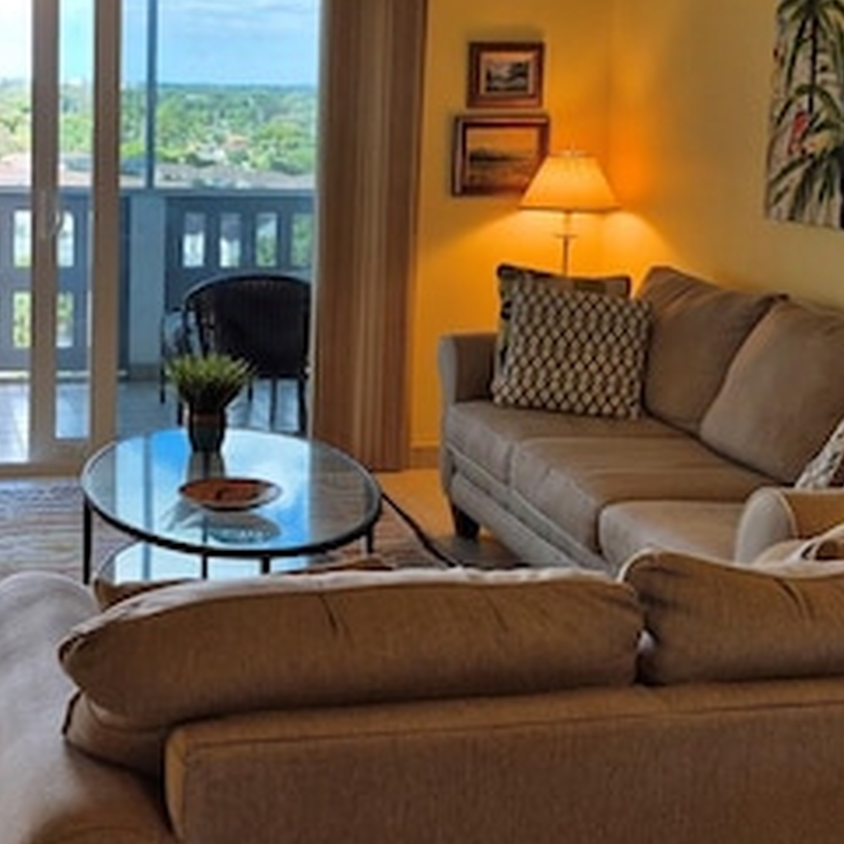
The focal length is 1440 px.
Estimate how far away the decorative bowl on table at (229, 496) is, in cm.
351.6
